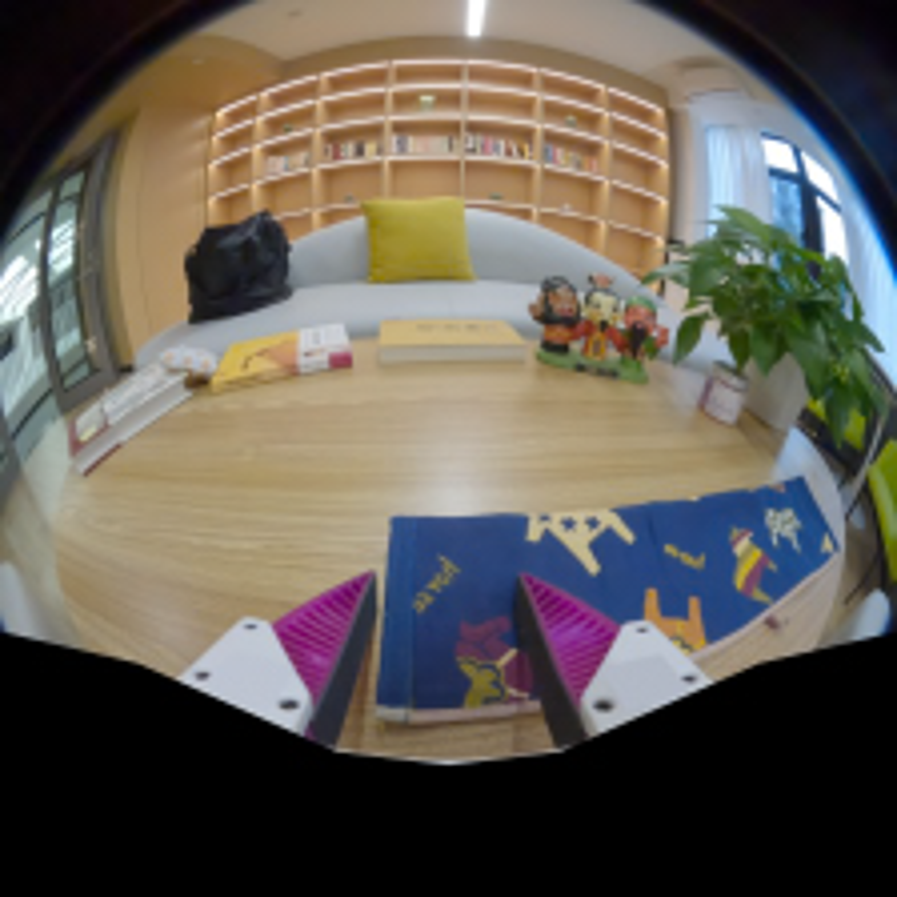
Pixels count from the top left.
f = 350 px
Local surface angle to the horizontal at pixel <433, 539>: 1°
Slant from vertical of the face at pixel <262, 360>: 88°
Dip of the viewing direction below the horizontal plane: 37°
